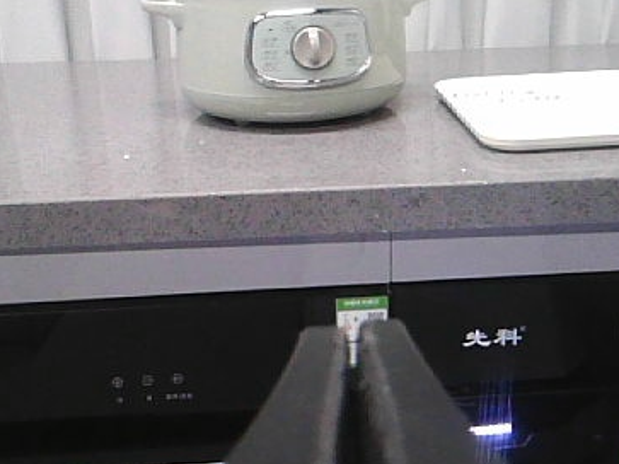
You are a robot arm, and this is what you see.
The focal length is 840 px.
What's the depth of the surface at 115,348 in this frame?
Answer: approximately 71.2 cm
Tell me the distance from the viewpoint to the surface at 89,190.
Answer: approximately 68.2 cm
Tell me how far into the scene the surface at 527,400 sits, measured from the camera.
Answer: approximately 74.4 cm
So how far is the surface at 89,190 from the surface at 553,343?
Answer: approximately 40.6 cm
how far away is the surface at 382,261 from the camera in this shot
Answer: approximately 69.3 cm
